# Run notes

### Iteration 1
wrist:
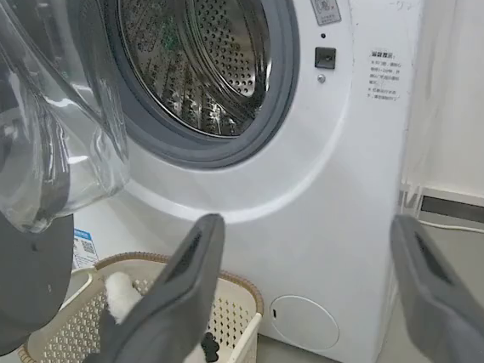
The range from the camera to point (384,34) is 38cm.
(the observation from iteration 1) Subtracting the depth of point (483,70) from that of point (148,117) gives -15cm.

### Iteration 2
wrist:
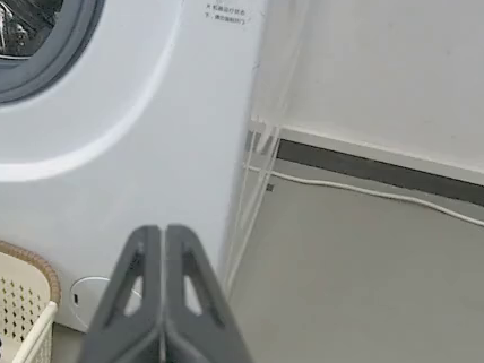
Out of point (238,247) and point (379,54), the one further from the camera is point (379,54).
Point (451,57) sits 93cm from the camera.
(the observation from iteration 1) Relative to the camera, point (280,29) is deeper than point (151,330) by 37cm.
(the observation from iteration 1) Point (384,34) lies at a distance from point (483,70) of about 57cm.
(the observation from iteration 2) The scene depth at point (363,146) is 104cm.
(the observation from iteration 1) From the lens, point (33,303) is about 36cm away.
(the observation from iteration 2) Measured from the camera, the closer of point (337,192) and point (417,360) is point (417,360).
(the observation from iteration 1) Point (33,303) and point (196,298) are 32cm apart.
